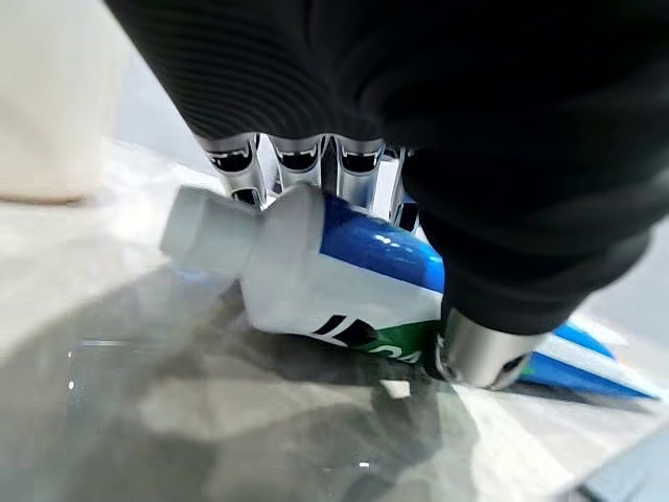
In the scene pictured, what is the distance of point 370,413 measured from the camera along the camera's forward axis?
0.13m

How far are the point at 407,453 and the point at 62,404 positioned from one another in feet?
0.34

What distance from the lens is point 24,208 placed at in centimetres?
15.8

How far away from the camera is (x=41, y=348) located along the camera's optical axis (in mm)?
93

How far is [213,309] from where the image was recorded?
0.14m

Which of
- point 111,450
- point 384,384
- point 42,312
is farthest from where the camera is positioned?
point 384,384

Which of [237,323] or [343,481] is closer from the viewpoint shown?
[343,481]

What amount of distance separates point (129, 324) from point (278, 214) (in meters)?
0.07

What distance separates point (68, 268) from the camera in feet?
0.43

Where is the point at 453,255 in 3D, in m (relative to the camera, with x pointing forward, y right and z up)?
(0.076, 0.026, 0.003)

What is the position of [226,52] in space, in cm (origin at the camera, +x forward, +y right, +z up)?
(6.3, -2.2, 4.2)

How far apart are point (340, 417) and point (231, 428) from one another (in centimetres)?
4.0

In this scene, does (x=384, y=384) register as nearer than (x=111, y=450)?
No

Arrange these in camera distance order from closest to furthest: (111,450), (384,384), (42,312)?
(111,450) < (42,312) < (384,384)

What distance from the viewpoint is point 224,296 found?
0.517ft

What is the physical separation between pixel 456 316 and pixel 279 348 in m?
0.08

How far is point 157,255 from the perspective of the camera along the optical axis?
0.550 ft

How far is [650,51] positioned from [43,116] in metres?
0.23

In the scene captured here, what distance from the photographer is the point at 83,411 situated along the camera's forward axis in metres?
0.08

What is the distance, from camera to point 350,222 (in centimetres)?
11.9

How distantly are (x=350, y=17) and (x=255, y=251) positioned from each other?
3.00 inches

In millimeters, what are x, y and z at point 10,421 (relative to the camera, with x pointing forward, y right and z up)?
(71, -74, -34)

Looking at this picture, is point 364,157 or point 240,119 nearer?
point 240,119
